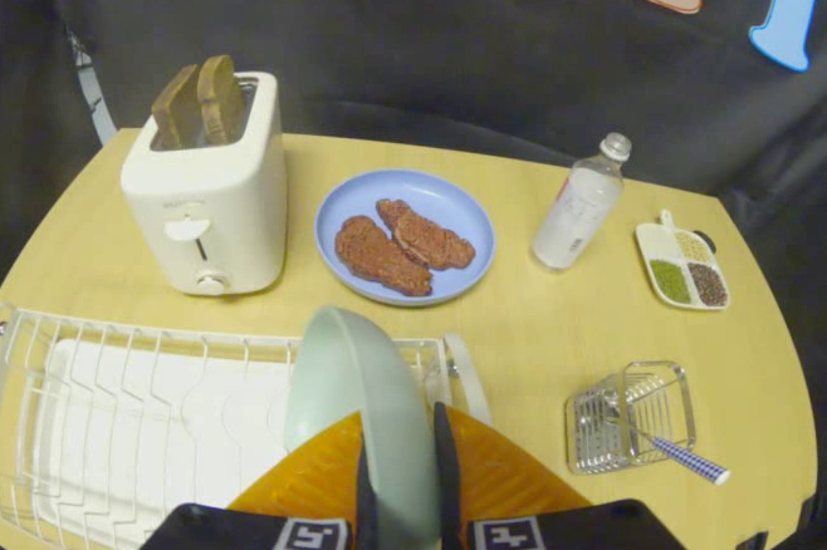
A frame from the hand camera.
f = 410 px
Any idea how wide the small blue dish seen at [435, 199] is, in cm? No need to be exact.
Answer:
The small blue dish seen at [435, 199] measures 20 cm across.
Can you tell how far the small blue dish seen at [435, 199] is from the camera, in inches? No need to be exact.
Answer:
From where the picture was taken, the small blue dish seen at [435, 199] is about 20 in away.
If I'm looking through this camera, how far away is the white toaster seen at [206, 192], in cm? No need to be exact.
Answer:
In camera coordinates, the white toaster seen at [206, 192] has a depth of 27 cm.
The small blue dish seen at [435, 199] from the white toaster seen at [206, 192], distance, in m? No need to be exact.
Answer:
The segment joining the small blue dish seen at [435, 199] and the white toaster seen at [206, 192] has a length of 0.29 m.
